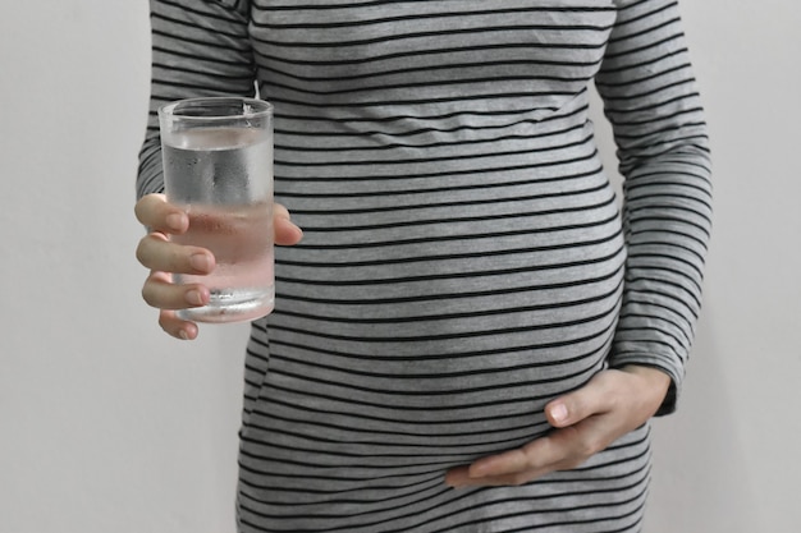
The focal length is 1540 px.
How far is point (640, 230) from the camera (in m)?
1.196
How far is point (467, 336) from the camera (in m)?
1.051
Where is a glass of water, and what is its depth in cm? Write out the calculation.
Position in the image: (223, 200)
Opposite edges: (210, 97), (241, 320)
Apparent size = √((241 - 210)² + (320 - 97)²) = 225 px
Actual size ≈ 13.2 cm
Distance = focal length × actual size / apparent size = 1540 × 13.2 / 225 = 90.3 cm
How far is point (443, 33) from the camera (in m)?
1.063
